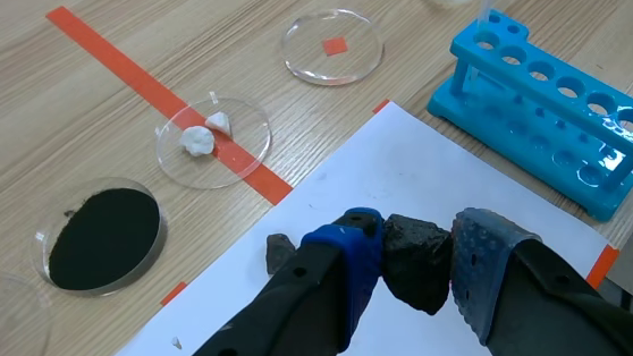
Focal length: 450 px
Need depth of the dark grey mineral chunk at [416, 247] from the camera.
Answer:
Around 13.8 centimeters.
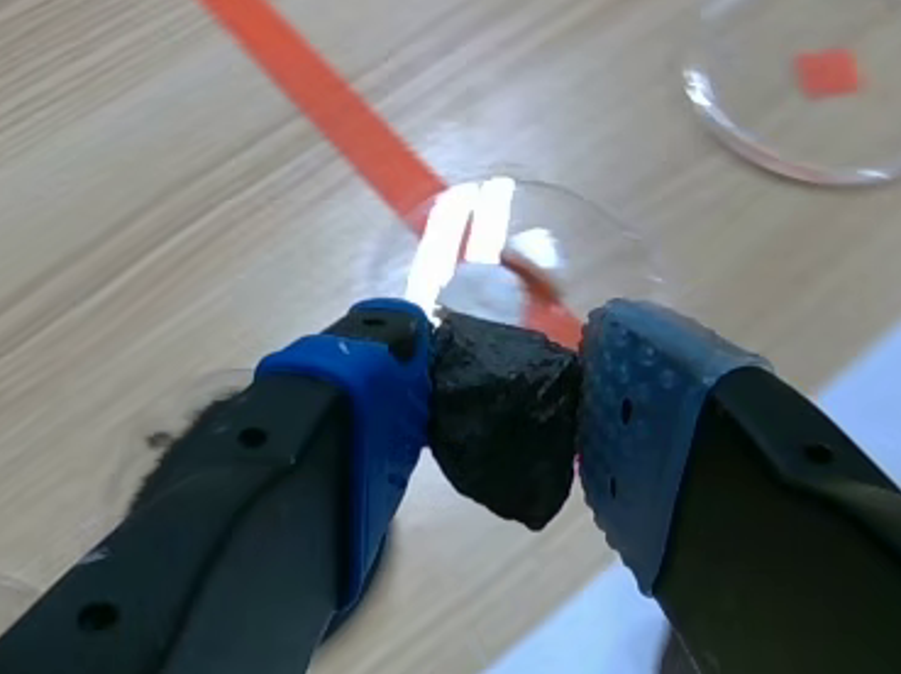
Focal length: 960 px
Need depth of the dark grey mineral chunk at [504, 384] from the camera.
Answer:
Around 13.7 centimeters.
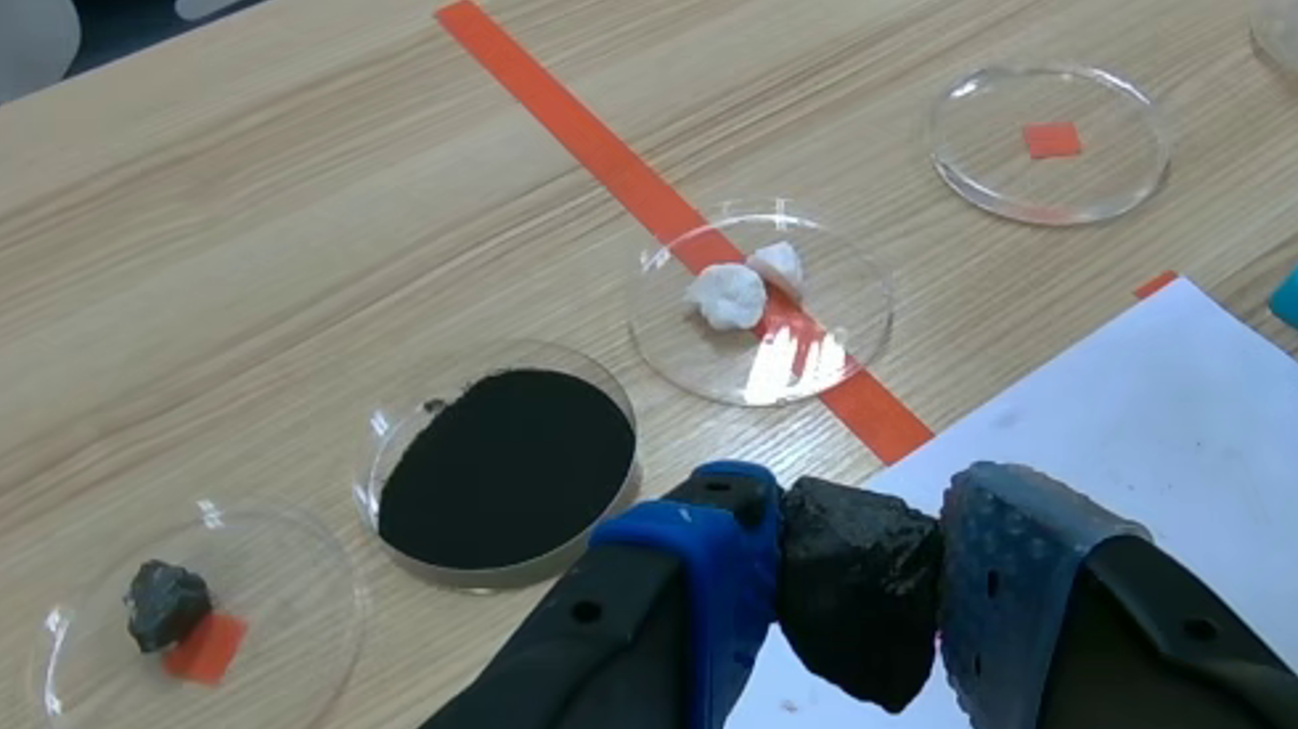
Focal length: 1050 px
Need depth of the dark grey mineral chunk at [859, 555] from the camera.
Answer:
Around 13.9 centimeters.
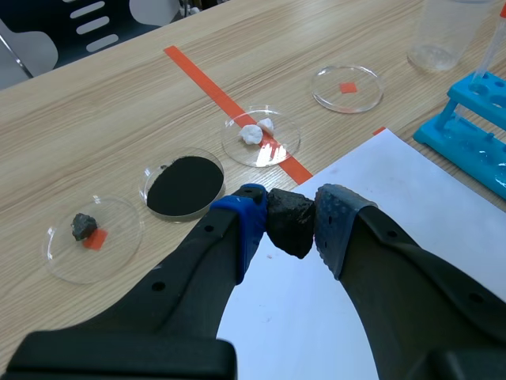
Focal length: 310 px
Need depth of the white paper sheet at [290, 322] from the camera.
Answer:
Around 25.3 centimeters.
